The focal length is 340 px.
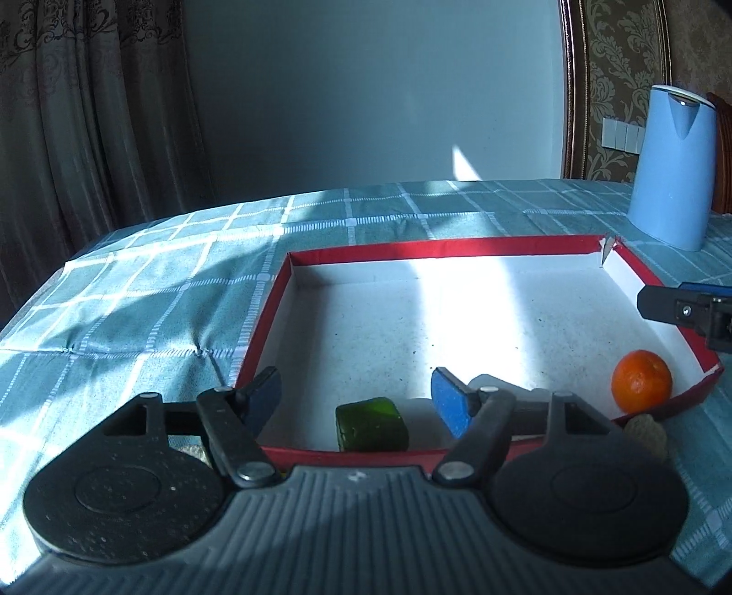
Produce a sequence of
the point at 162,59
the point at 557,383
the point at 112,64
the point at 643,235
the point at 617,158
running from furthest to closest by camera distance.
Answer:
the point at 162,59 > the point at 617,158 > the point at 112,64 > the point at 643,235 > the point at 557,383

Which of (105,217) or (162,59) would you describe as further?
(162,59)

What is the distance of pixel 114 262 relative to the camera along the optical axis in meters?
0.400

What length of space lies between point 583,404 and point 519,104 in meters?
1.038

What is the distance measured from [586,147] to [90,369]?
113.9 centimetres

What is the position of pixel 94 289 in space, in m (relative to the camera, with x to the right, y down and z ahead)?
(-0.333, -0.001, 0.341)

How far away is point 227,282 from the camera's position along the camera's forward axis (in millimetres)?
326

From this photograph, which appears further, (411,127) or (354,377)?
(411,127)

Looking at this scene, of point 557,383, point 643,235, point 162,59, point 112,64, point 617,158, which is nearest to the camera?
point 557,383

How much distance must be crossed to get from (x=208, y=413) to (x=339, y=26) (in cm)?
110.3

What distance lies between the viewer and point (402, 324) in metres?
0.247

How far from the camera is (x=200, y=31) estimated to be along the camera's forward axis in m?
0.848

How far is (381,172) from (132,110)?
850 mm

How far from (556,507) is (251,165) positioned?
123.4 centimetres

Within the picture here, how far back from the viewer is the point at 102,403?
0.194 m

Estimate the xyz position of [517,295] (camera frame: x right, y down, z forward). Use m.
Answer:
(0.134, 0.005, 0.262)

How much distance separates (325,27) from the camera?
815 mm

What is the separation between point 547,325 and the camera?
230 millimetres

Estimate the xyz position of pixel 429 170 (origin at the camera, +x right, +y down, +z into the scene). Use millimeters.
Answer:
(228, -374, 1013)

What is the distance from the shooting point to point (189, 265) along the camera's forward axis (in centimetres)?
36.4

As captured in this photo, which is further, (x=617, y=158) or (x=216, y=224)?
(x=617, y=158)

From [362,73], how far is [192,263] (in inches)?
32.94

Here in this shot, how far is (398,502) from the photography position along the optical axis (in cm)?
5.1
